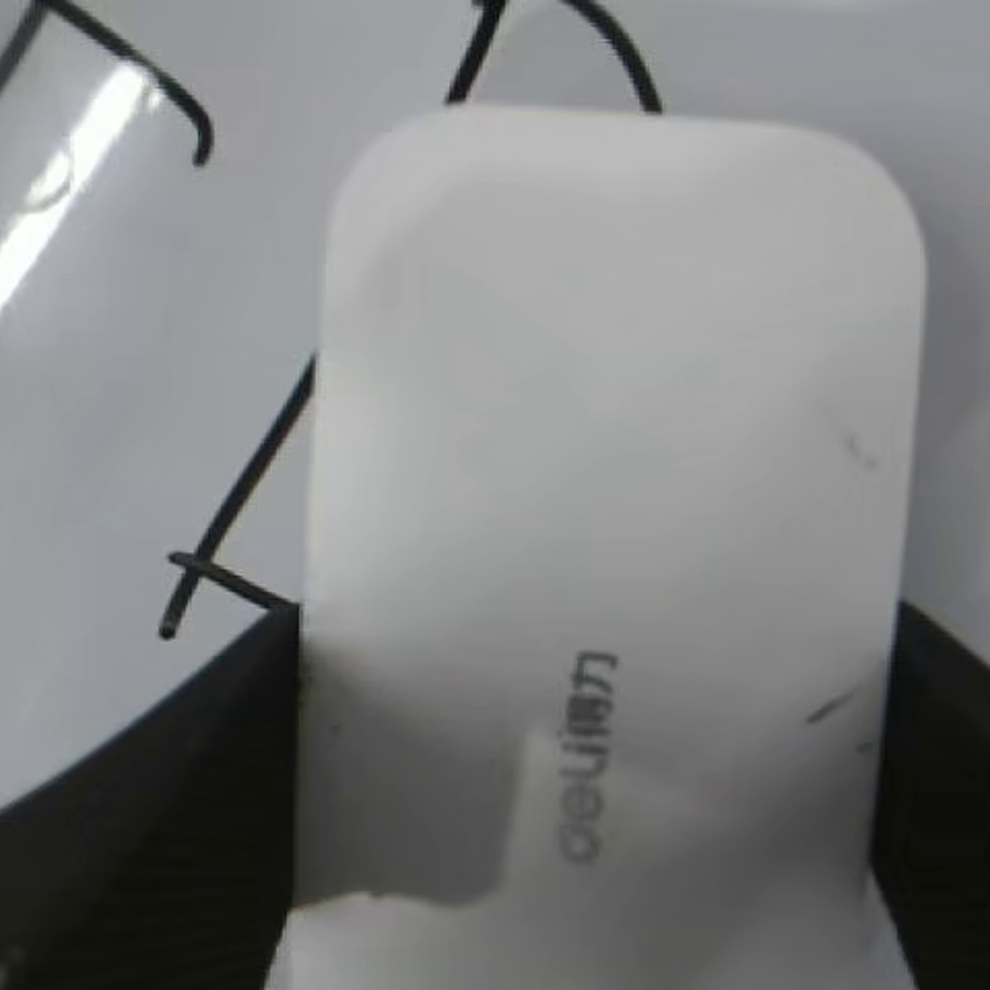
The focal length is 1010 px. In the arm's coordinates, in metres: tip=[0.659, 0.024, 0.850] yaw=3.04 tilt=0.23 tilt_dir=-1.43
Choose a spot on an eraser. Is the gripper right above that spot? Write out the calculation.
Eraser: pixel (611, 518)
Spot straight below the gripper: (584, 669)
Offset right in the image: about 0.004 m
Offset up in the image: about 0.022 m
Image right, in the arm's axes = (cos(yaw), sin(yaw)) = (cos(3.04), sin(3.04)) = (-0.995, 0.101)
Image up, in the arm's axes = (-sin(yaw), cos(yaw)) = (-0.101, -0.995)
Move = offset right * image right + offset up * image up = 0.004 * (-0.995, 0.101) + 0.022 * (-0.101, -0.995) = (-0.006, -0.021) m
Target = tip + move = (0.659, 0.024) + (-0.006, -0.021) = (0.653, 0.003) m
Distance to move = sqrt((-0.006)^2 + (-0.021)^2) = 0.022 m
Lined up (within 0.02 m)? 0.022 >= 0.02, so no
